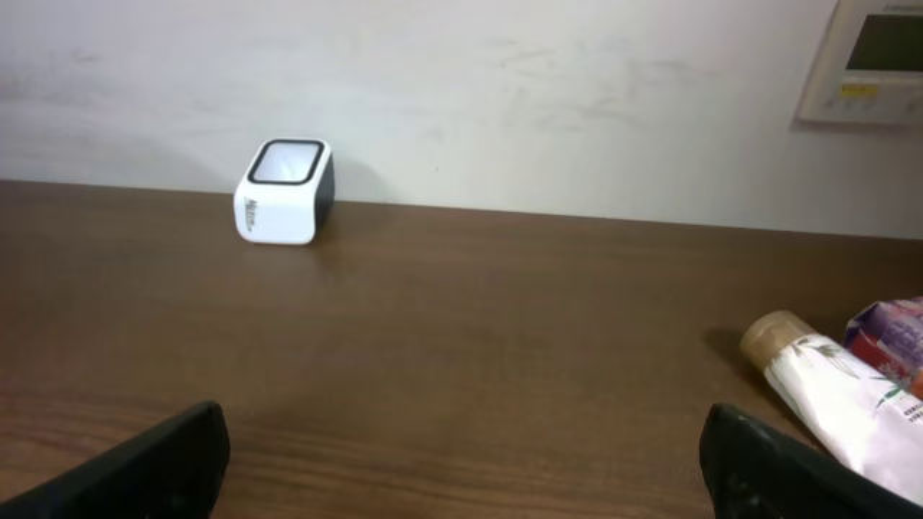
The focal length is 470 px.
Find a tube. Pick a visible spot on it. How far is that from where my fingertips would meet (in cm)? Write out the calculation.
Where the fingertips would meet: at (456, 429), depth ≈ 9.5 cm
Tube: at (829, 397), depth ≈ 30.0 cm
Forward = object depth - fingertip depth = 30.0 - 9.5 = 20.5 cm
Right of the fingertips ≈ 24.2 cm
Down from the fingertips ≈ 5.6 cm
Distance = sqrt(forward^2 + right^2 + down^2) = sqrt(20.5^2 + 24.2^2 + 5.6^2) = 32.2 cm
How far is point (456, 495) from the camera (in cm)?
27.0
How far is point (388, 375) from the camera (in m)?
0.35
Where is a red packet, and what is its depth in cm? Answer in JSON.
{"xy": [894, 335], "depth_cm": 34.4}
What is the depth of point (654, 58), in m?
0.53
